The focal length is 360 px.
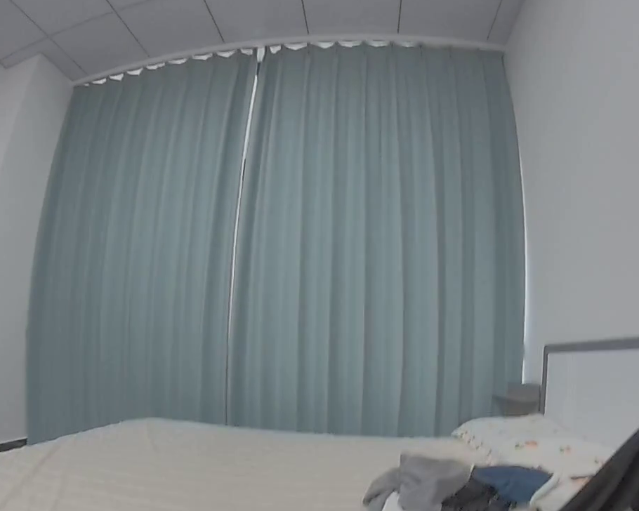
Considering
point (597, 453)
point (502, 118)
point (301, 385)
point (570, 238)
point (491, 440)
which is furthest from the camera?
point (502, 118)

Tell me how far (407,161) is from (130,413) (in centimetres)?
228.6

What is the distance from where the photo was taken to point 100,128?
8.510 ft

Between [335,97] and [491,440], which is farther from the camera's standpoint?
[335,97]

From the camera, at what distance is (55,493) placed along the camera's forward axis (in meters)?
0.61

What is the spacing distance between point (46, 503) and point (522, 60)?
297.0 centimetres

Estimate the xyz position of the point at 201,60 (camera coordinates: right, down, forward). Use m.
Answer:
(-0.869, -1.481, 2.626)

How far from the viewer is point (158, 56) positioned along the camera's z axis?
2.64 m

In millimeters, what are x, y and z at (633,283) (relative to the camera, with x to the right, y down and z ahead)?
(1049, 30, 984)

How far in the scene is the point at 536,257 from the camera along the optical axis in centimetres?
181.6

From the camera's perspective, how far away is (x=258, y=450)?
1.18 metres

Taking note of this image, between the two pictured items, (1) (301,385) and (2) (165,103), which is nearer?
(1) (301,385)

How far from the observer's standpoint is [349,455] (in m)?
1.16

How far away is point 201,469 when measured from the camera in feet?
3.03

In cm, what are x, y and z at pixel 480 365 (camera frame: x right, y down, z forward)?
(89.4, 57.5, 183.0)

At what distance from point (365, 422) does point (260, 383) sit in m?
0.63

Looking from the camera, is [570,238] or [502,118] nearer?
[570,238]

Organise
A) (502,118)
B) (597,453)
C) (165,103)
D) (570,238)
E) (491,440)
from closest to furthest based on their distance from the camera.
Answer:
(597,453)
(491,440)
(570,238)
(502,118)
(165,103)

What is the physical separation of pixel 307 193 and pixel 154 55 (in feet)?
5.71

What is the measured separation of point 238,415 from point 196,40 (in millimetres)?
2584

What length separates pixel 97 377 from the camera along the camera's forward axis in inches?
81.24

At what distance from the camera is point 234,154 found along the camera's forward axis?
2.34 meters

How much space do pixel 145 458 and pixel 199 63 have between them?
2.66 meters
